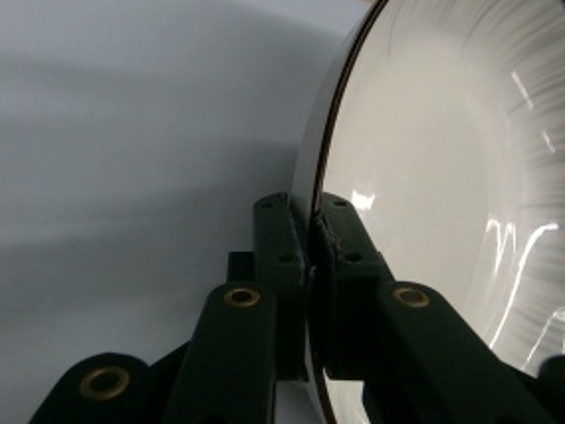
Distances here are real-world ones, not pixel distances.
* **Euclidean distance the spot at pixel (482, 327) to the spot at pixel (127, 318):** 161 mm
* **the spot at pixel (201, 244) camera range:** 173 mm
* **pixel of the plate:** (454, 163)
